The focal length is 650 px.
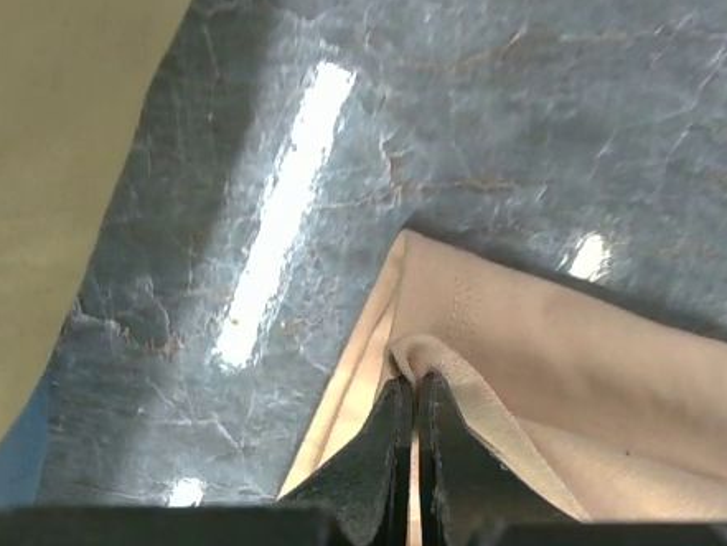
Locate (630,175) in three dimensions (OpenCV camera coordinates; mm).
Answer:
(79, -29, 186)

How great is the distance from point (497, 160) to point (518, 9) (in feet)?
0.134

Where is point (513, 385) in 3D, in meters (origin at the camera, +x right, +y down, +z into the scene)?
(0.048, 0.036, 0.203)

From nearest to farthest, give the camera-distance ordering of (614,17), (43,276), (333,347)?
(43,276) → (614,17) → (333,347)

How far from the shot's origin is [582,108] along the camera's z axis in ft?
0.596

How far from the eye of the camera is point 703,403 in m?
0.202

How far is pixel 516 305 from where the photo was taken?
7.77 inches

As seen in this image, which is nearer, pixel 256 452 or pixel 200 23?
pixel 200 23

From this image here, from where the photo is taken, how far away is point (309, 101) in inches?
7.43

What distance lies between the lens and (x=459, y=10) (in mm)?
178

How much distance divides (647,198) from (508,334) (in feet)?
0.191

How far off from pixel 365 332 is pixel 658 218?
0.319ft

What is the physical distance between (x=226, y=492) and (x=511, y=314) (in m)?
0.121

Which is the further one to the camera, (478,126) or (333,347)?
(333,347)

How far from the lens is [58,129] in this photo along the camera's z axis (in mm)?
113

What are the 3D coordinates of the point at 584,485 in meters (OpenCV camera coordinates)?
(0.072, 0.069, 0.201)

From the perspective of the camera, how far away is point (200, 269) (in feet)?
0.681

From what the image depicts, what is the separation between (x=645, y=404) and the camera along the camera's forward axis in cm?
20.3

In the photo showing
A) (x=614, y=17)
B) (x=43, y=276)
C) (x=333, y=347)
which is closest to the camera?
(x=43, y=276)

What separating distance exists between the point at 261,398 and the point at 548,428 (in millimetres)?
96

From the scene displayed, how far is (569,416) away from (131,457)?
15.3cm

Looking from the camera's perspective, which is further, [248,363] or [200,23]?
[248,363]

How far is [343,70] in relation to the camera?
0.185m
